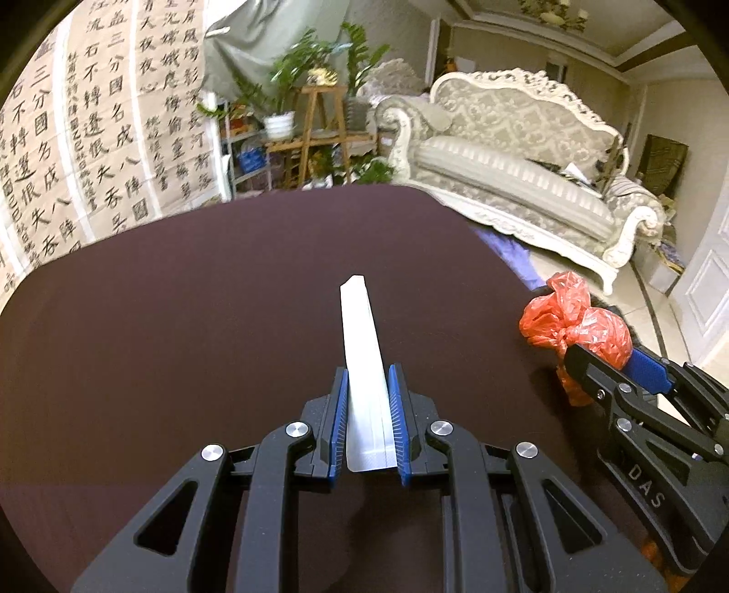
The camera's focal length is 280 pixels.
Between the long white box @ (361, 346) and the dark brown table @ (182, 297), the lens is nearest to the long white box.
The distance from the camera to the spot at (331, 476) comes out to 63 millimeters.
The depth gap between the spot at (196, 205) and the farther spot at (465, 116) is 674 millimeters.
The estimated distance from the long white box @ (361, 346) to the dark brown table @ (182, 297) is 171 millimeters.
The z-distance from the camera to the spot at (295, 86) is 997 millimeters.
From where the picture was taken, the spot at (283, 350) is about 171 millimeters away.
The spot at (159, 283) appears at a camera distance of 206 millimeters.
